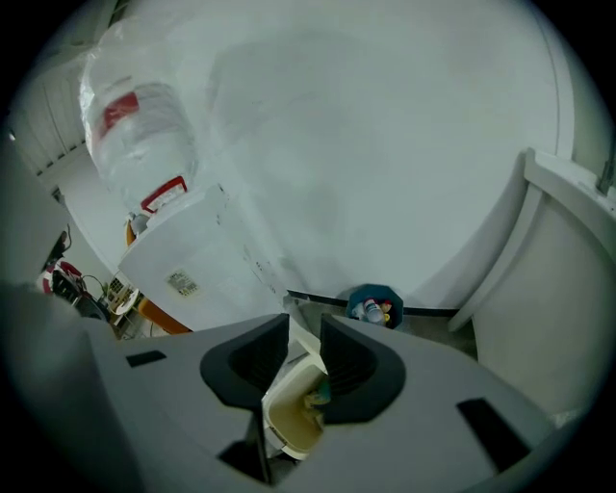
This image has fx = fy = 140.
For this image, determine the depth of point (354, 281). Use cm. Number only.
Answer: 63.4
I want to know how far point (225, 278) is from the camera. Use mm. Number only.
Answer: 306
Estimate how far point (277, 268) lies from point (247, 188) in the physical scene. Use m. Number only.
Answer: 0.449
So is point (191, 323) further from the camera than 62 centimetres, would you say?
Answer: no
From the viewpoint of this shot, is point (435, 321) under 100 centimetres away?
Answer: yes
